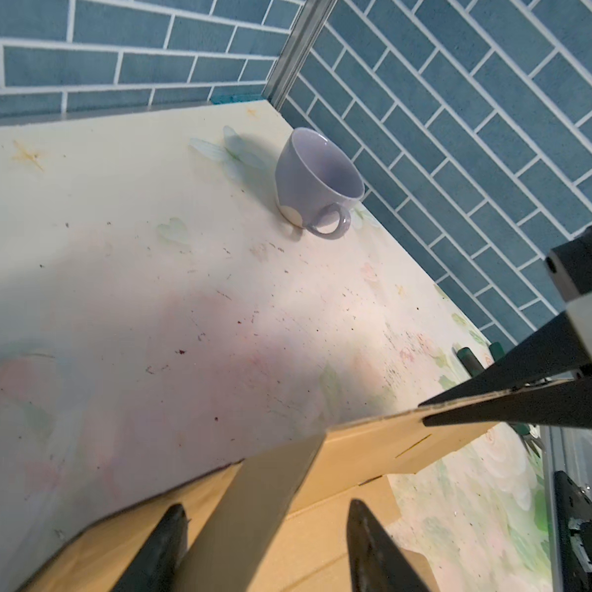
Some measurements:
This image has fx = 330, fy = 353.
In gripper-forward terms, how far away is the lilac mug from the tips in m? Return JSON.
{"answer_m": 0.356}
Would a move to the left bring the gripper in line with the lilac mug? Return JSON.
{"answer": false}
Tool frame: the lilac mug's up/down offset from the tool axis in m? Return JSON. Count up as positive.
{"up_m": 0.043}
